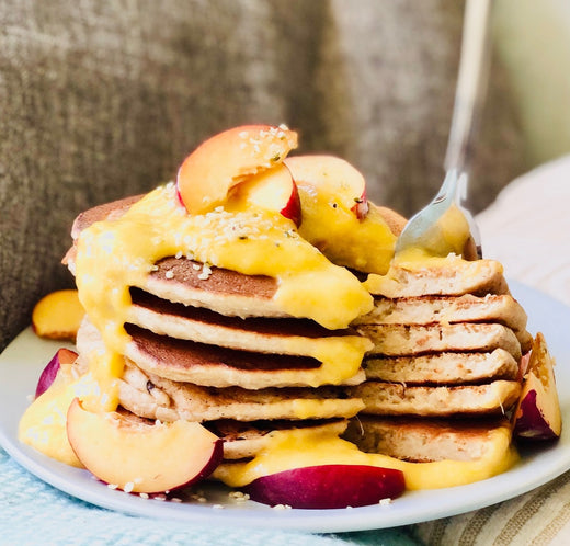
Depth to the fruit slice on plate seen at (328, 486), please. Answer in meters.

about 0.296 m

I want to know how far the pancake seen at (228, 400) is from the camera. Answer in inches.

about 12.1 in

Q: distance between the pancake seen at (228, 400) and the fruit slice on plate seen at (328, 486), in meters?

about 0.032 m

